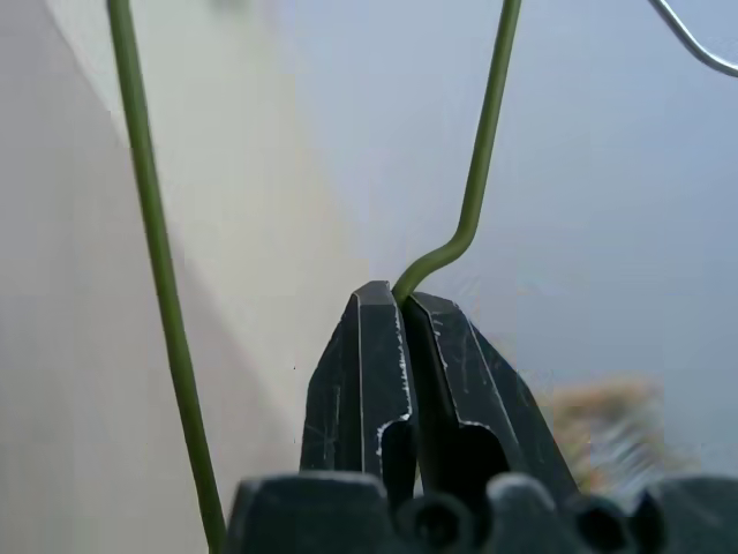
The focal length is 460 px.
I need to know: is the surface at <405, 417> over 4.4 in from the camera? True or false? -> False.
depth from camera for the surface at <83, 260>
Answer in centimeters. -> Roughly 25.1 cm.
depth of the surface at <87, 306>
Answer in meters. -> Roughly 0.245 m.
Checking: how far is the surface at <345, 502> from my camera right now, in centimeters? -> Roughly 4.9 cm.
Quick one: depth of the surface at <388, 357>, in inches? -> Roughly 2.7 in.
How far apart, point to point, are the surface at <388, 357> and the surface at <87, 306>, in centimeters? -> Roughly 23.5 cm.
